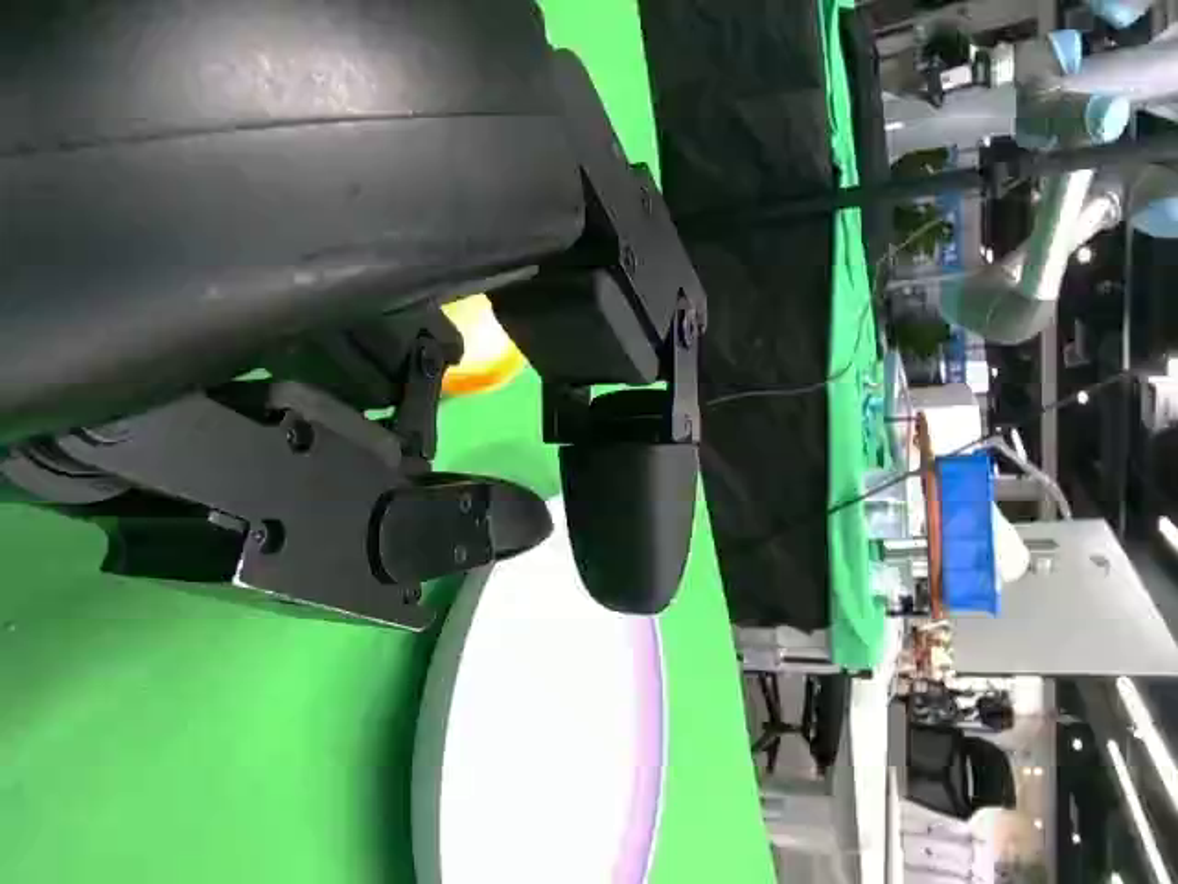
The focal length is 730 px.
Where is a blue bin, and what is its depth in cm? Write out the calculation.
Pixel: (967, 479)
Opposite edges: (964, 456), (971, 611)
Span in the image = sqrt((971 - 964)^2 + (611 - 456)^2) = 155 px
True span: about 23.1 cm
Distance = focal length * true span / span in the image = 730 * 23.1 / 155 = 108.8 cm
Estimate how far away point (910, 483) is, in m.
1.03
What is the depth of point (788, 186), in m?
0.87
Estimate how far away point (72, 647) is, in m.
0.14
